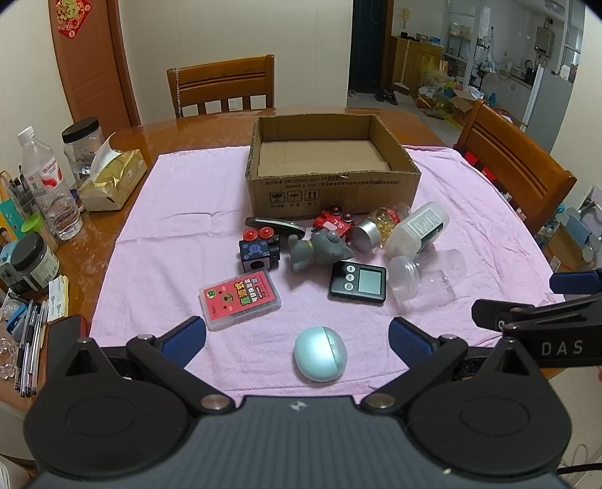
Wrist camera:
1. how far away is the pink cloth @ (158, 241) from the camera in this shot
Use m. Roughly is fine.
0.38
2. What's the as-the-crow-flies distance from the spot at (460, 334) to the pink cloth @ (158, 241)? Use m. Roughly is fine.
0.43
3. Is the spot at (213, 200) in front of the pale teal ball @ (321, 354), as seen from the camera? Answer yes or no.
No
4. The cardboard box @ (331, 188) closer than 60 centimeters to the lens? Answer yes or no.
Yes
